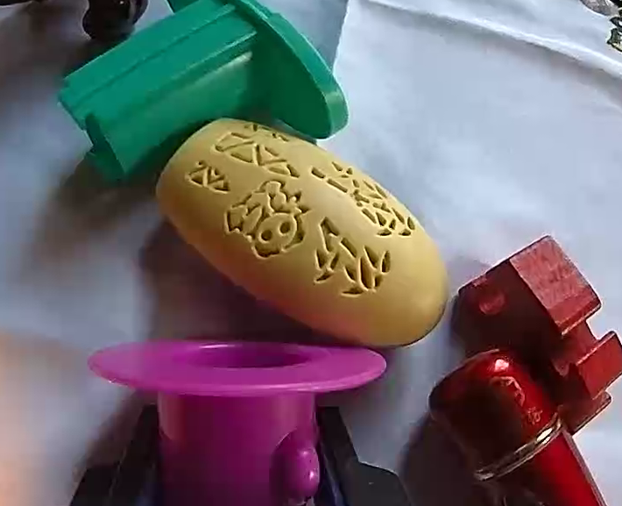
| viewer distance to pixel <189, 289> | 13.4 cm |
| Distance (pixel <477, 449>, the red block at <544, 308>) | 3.3 cm |
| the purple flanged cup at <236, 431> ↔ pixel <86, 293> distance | 6.4 cm |
